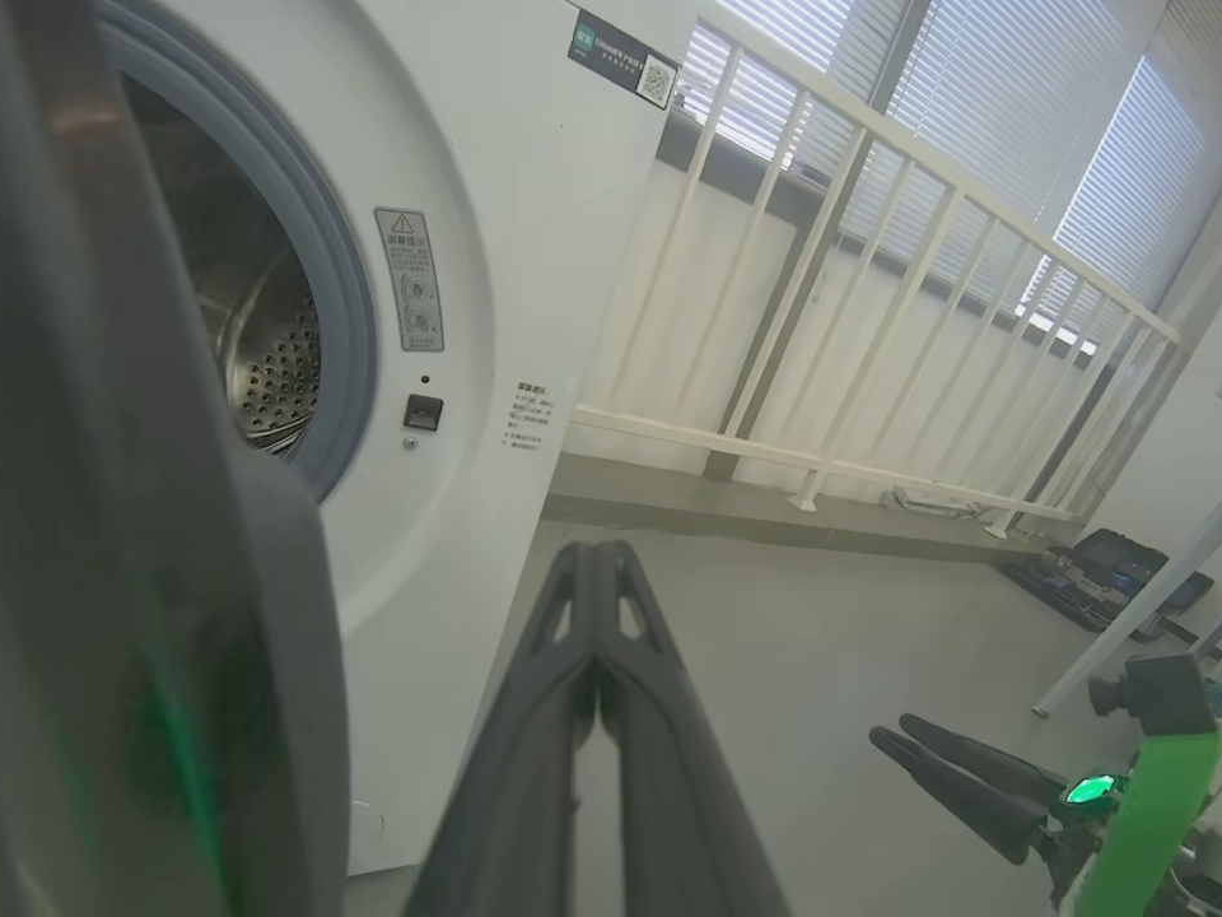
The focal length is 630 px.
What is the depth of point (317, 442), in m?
0.37
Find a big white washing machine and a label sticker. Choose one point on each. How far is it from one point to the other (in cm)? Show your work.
Big white washing machine: at (401, 157), depth ≈ 31.3 cm
Label sticker: at (401, 224), depth ≈ 33.0 cm
Gap in the image plane ≈ 2.9 cm
Depth gap = 33.0 − 31.3 = 1.7 cm
Distance = √(gap in the image plane² + depth gap²) = √(2.9² + 1.7²) = 3.4 cm
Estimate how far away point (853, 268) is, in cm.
145.4
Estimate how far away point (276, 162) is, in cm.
29.3
